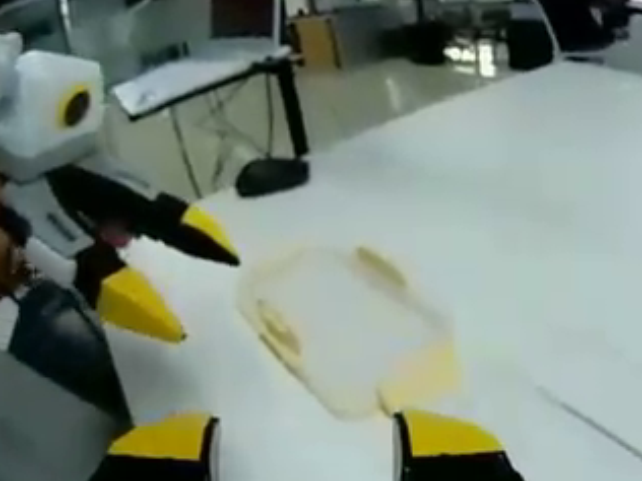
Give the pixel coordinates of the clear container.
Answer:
(340,327)

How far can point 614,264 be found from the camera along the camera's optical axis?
30.8cm

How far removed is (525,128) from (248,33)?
470 mm

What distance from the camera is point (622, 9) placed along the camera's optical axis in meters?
2.209

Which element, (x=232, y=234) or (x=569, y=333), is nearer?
(x=569, y=333)

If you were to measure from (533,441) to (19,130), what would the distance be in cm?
33.4

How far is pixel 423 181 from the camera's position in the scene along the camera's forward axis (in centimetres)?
49.4

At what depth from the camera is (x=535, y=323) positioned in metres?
0.281

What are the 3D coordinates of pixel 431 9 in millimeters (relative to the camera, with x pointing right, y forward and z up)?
(1361, 4494, 2745)

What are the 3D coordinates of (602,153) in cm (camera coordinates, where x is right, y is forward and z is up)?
(38.3, 48.4, 11.1)

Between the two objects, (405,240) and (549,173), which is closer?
(405,240)

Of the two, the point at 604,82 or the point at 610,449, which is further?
the point at 604,82

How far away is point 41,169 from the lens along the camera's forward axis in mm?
207

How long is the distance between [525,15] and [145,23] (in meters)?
4.362

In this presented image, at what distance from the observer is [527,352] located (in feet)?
0.858

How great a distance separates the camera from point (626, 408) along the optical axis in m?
0.201

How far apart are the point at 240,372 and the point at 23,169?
0.197m

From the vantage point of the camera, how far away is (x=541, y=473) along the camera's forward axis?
7.38 inches
